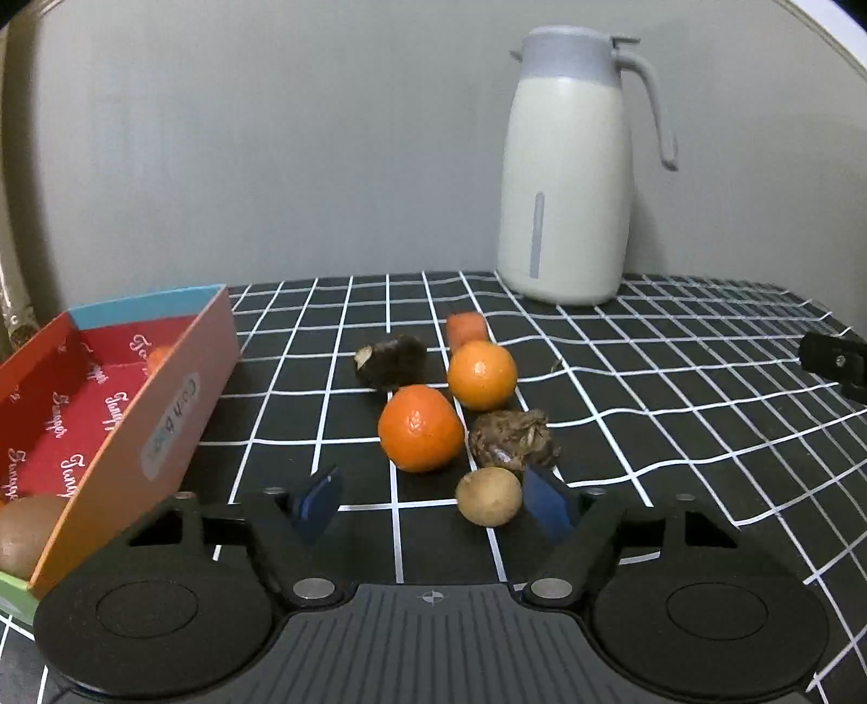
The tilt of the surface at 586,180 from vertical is 5 degrees.
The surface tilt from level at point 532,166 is 83 degrees.
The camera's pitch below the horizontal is 30 degrees.
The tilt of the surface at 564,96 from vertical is 10 degrees.
